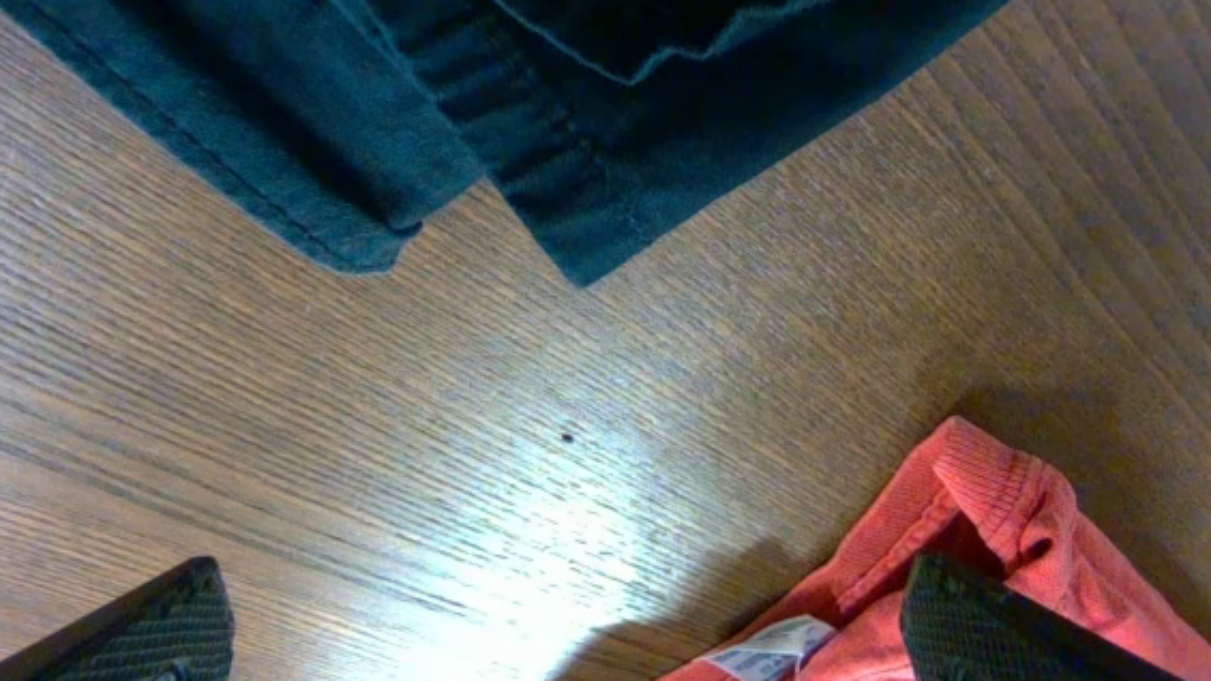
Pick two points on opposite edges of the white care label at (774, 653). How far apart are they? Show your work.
Real size ≈ 3.2 cm
Edges: (730, 674), (831, 626)
Apparent size = √((831 − 730)² + (674 − 626)²) = 112 px
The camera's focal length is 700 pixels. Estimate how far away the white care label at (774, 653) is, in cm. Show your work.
Depth = focal length × real size ÷ apparent size = 700 × 3.2 ÷ 112 = 20.0 cm
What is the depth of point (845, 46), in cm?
8.1
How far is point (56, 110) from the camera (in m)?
0.113
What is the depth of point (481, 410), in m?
0.155
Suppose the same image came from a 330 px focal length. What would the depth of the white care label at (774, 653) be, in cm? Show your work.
Depth = focal length × real size ÷ apparent size = 330 × 3.2 ÷ 112 = 9.4 cm
